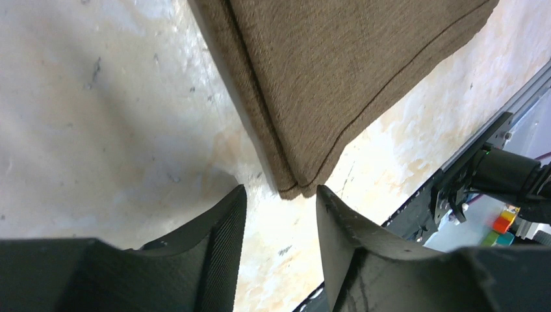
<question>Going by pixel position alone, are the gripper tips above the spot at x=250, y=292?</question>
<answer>Yes.</answer>
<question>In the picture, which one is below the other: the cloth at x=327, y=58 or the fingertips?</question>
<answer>The fingertips appear below the cloth at x=327, y=58 in the picture.</answer>
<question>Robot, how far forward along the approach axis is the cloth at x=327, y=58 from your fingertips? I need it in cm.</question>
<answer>Roughly 5.8 cm.</answer>
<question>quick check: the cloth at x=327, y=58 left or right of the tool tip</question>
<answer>I'm going with right.</answer>
